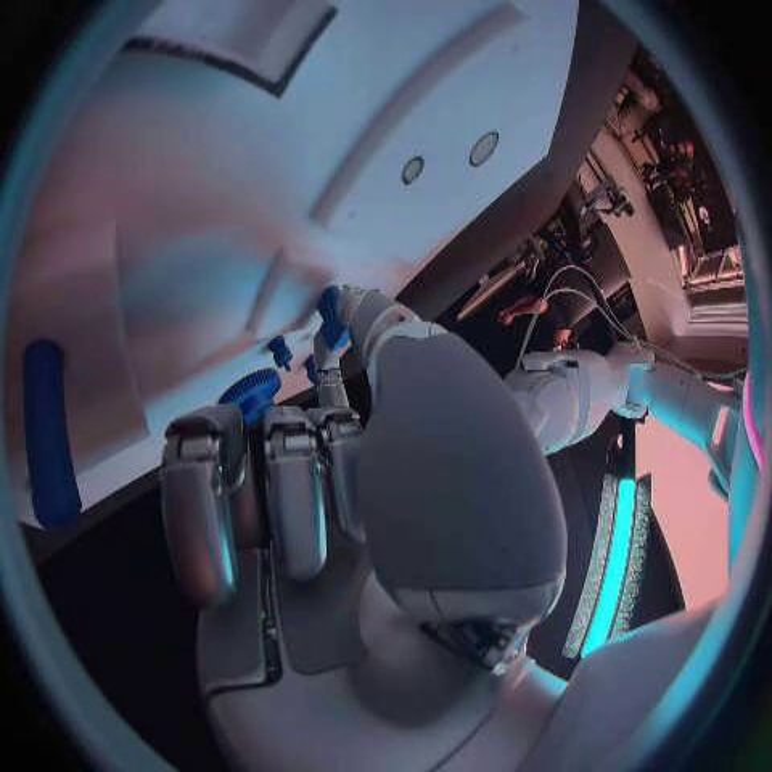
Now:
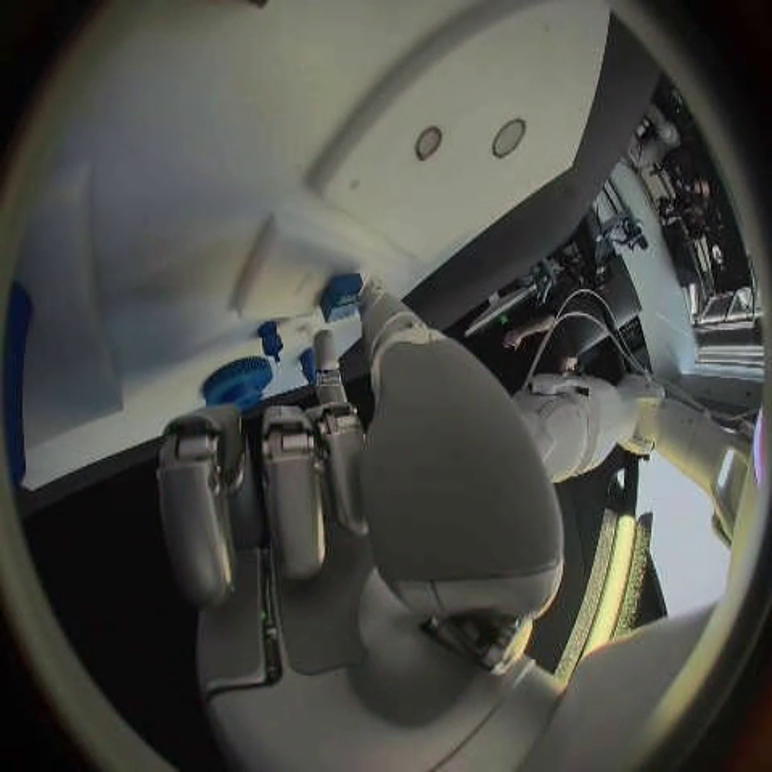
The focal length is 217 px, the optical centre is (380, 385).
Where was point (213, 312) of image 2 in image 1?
[230, 335]
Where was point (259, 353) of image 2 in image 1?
[271, 365]
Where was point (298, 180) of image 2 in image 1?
[303, 217]
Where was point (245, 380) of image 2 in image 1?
[258, 392]
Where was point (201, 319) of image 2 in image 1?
[220, 342]
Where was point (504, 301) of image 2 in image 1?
[493, 281]
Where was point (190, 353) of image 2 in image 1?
[208, 373]
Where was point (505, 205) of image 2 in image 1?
[485, 202]
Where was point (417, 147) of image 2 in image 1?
[402, 175]
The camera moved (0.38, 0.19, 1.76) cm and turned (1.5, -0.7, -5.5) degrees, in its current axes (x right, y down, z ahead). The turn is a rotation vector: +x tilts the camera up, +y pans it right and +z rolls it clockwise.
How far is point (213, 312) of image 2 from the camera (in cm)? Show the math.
In image 1: (230, 335)
Lens distortion: too large to triangulate
Estimated depth ≈ 8.9 cm
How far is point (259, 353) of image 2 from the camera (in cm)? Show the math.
In image 1: (271, 365)
Lens distortion: too large to triangulate
Estimated depth ≈ 15.6 cm
